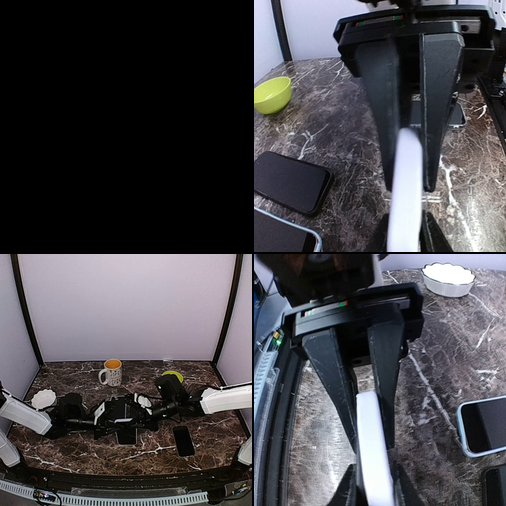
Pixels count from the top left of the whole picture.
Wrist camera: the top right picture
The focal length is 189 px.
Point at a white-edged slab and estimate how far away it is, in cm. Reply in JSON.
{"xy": [404, 218], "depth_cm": 6.1}
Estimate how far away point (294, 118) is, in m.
0.349
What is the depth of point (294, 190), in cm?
21.3
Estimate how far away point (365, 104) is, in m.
0.381
